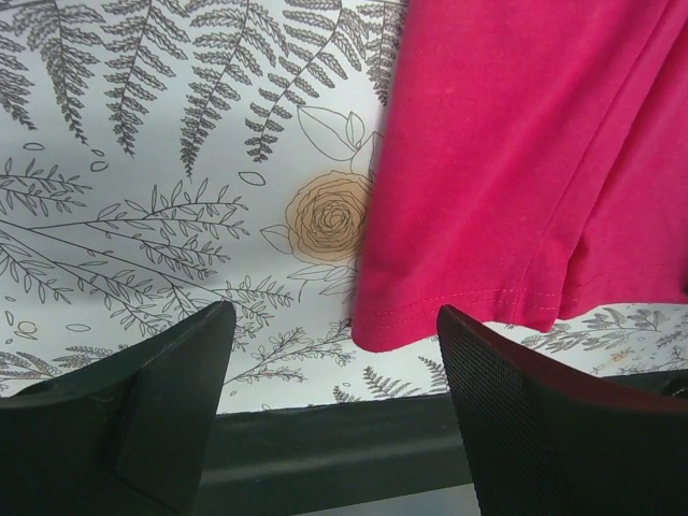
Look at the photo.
Need depth of the spot at pixel (x=454, y=223) from the camera. Measure in inches. Answer in JSON.
Answer: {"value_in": 6.4}
Which is further into the scene, the spot at pixel (x=256, y=490) or the spot at pixel (x=532, y=393)? Answer in JSON.
Answer: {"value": "spot at pixel (x=256, y=490)"}
Between the spot at pixel (x=195, y=70) and the spot at pixel (x=598, y=314), which is nearer the lens? Answer in JSON.
Answer: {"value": "spot at pixel (x=195, y=70)"}
Assess if the spot at pixel (x=117, y=383) is at a larger distance from the camera than the spot at pixel (x=116, y=201). Answer in JSON.
Answer: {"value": false}
How far is the spot at pixel (x=598, y=314) away from the spot at pixel (x=454, y=223)? Measure in inches. Answer in JSON.
Answer: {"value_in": 5.5}
Please determine how far apart the spot at pixel (x=195, y=70) and the spot at pixel (x=117, y=383) are. Measure in inches. Answer in JSON.
Answer: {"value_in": 3.4}
